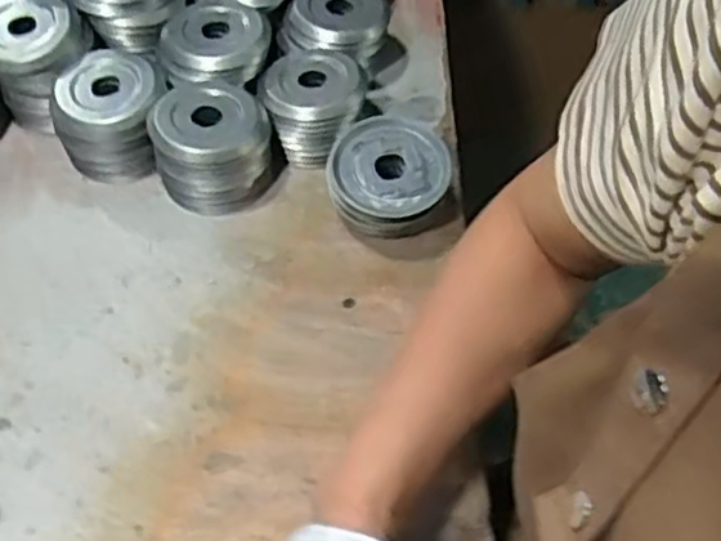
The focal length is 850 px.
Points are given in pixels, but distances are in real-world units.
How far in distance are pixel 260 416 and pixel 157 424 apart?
6.6 centimetres

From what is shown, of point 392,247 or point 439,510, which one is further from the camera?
point 392,247

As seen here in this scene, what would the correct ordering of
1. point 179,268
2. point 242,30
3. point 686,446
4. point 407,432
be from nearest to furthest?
point 686,446 < point 407,432 < point 179,268 < point 242,30

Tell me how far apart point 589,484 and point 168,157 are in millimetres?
429

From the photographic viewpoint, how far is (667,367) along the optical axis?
27.8 cm

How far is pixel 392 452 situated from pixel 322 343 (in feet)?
0.56

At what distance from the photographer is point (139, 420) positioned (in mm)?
553

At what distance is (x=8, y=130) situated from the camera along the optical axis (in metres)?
0.73

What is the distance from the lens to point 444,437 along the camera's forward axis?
446 mm

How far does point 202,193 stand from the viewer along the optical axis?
0.66 metres

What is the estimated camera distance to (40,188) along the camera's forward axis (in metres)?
0.69

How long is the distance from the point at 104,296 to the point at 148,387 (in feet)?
0.28

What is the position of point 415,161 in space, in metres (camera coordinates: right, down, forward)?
(0.041, -0.081, 0.637)

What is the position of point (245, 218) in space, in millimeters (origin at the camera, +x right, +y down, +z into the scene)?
(-90, -41, 672)

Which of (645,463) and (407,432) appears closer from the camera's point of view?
(645,463)

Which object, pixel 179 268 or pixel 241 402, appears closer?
pixel 241 402

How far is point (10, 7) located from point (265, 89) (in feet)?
0.73

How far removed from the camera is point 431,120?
0.76 metres

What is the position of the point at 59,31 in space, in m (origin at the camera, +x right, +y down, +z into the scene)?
(-0.243, -0.193, 0.695)

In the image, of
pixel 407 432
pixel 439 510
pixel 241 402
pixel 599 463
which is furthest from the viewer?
pixel 241 402

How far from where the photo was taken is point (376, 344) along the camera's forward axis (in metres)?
0.59

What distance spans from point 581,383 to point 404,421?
13.0cm

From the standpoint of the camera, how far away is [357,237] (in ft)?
2.17
